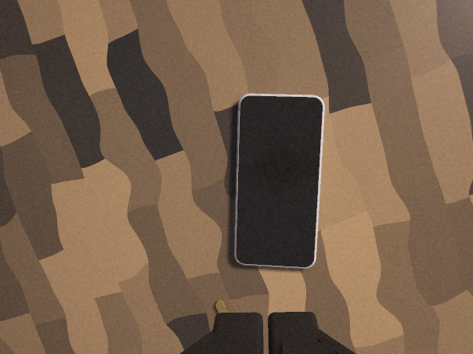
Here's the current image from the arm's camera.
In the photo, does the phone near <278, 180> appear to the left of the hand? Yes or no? no
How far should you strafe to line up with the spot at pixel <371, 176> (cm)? Best guess: 9.7 cm to the right.
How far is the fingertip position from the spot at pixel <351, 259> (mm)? Estimated at 283 mm.
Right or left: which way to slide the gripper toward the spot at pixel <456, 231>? That's right.
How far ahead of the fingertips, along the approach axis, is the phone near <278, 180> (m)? Around 0.255 m to go.
